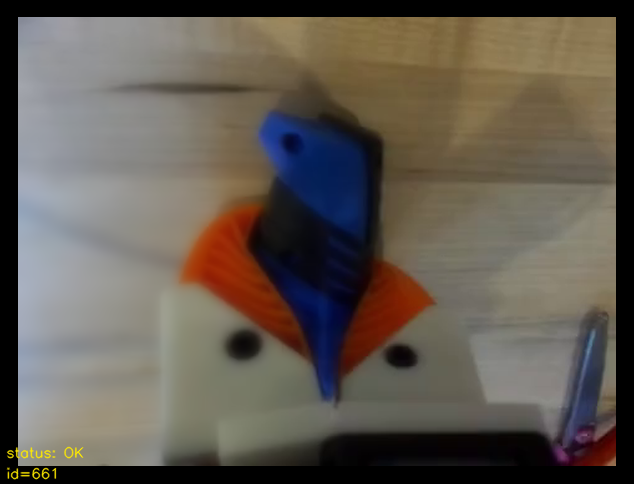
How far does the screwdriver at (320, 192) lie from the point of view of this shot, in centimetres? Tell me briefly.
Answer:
Somewhere near 17.4 cm.
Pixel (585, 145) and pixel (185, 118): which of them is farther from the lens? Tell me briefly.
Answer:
Pixel (585, 145) is further away.
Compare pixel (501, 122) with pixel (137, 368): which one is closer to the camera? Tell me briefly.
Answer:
Closer: pixel (501, 122)
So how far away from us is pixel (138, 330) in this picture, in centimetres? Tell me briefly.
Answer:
Estimated at 21.5 cm.
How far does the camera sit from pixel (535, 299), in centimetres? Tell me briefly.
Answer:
I'd say 23.7 cm.
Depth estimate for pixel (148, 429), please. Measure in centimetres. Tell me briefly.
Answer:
Roughly 24.7 cm from the viewpoint.
